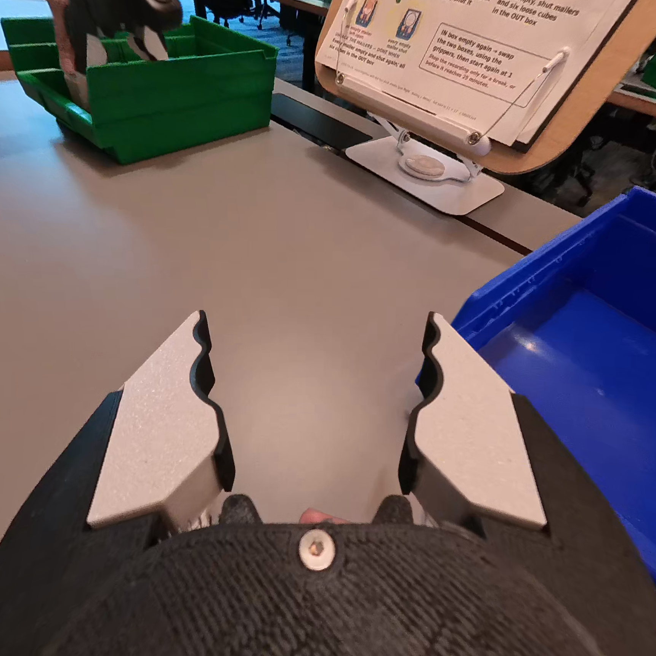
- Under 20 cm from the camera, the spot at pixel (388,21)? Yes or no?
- No
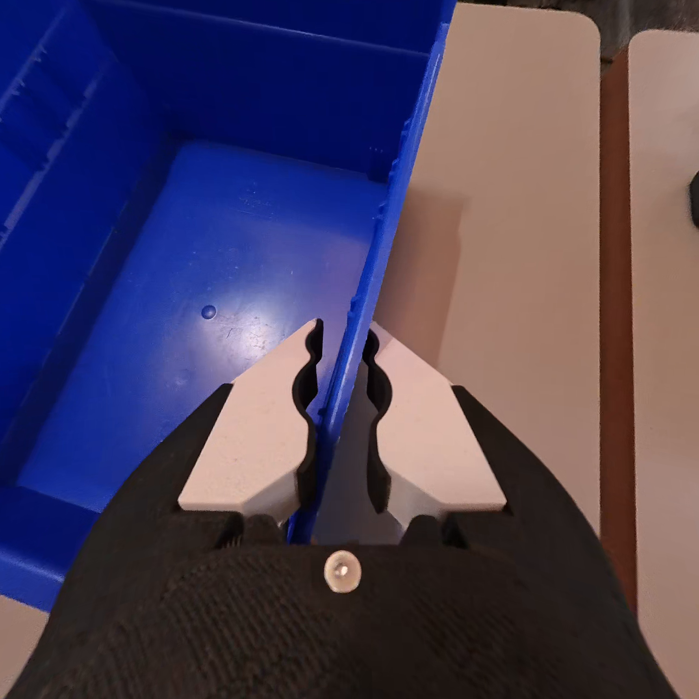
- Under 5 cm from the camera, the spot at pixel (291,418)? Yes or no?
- No
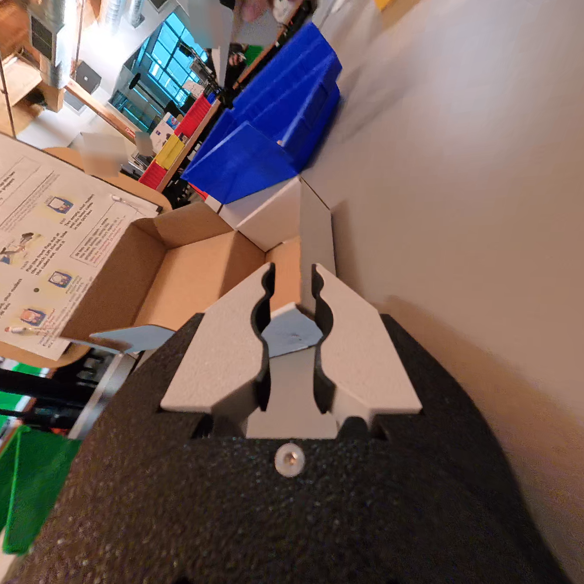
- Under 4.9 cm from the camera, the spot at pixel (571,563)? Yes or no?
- No
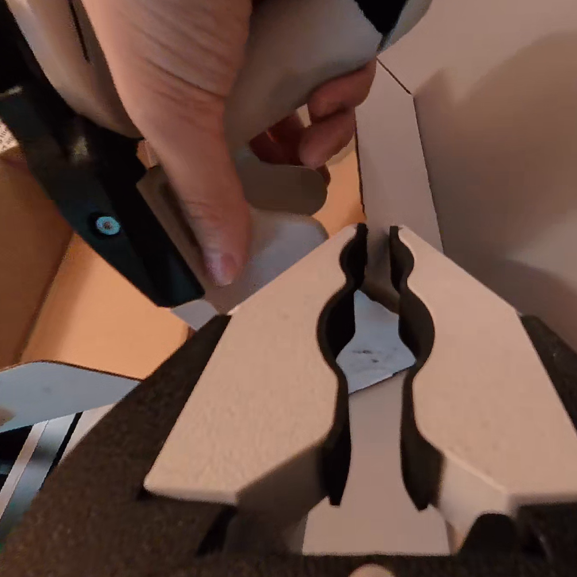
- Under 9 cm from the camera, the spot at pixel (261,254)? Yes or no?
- No
